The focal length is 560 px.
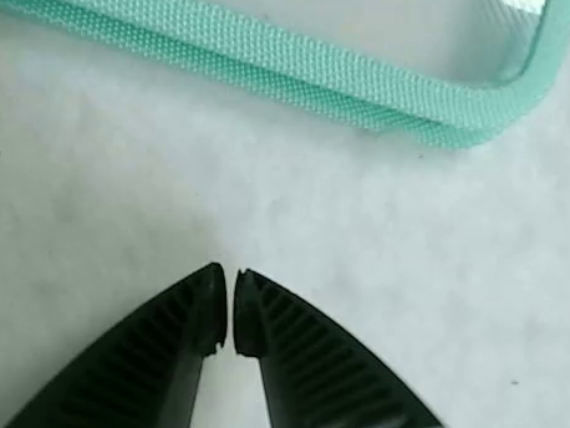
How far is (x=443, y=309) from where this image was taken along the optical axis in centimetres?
16.1

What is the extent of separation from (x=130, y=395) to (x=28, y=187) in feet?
0.257

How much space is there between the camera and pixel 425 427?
0.285 ft

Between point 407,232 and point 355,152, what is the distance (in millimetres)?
27

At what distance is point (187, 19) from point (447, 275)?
101 millimetres

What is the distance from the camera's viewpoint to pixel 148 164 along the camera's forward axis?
0.499 ft

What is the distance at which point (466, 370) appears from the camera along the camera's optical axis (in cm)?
15.9

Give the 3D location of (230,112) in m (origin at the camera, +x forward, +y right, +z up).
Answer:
(0.155, -0.015, 0.028)

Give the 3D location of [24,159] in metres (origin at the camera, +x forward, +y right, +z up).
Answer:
(0.149, -0.069, 0.014)

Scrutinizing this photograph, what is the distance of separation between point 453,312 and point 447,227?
0.025 m

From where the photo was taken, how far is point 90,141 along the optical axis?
15.0cm

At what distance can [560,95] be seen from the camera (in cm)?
17.3

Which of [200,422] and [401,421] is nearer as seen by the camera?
[401,421]

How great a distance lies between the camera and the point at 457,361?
15.9cm

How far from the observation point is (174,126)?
0.155 metres

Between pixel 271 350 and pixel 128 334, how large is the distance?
1.13 inches

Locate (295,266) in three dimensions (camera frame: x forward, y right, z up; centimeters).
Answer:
(15.6, 0.3, -1.5)

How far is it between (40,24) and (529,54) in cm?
13.9

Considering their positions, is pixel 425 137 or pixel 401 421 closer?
pixel 401 421

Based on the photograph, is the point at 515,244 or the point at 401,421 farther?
the point at 515,244

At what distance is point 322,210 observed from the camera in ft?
0.521
